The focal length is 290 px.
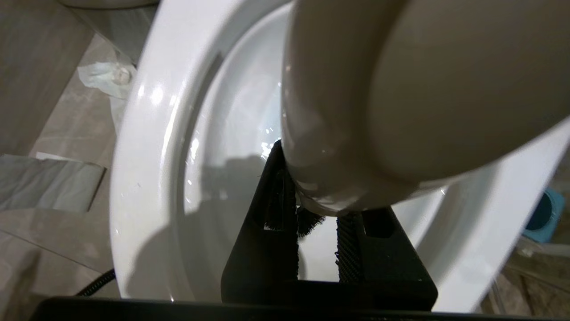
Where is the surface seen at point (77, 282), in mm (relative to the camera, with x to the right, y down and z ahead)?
(-438, 256, 594)

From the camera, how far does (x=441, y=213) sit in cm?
31.1

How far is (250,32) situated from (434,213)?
27.6 cm

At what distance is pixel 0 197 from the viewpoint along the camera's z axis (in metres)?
0.414

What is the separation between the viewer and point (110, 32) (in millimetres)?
434

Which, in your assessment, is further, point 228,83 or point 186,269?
point 228,83

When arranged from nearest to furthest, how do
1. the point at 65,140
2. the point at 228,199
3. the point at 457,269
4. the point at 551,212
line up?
the point at 457,269 → the point at 228,199 → the point at 551,212 → the point at 65,140

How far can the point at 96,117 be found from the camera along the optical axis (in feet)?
2.006

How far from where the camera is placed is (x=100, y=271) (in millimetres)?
597

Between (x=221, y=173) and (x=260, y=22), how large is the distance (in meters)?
0.165

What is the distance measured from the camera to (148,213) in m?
0.221

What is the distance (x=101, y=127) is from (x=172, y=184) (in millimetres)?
495

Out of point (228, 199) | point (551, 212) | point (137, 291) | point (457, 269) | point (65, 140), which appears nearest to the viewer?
point (137, 291)

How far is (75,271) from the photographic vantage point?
595 millimetres

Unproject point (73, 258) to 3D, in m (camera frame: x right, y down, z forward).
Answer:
(-0.448, 0.207, 0.596)

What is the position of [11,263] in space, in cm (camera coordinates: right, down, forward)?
(-56.5, 21.3, 58.3)

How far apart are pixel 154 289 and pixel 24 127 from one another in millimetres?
545

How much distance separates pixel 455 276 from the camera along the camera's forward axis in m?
0.267

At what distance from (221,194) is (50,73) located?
1.602 feet

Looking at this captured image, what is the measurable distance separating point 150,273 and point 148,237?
0.093ft

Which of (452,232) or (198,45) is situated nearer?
(198,45)

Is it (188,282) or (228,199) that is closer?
(188,282)

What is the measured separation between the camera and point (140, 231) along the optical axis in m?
0.220
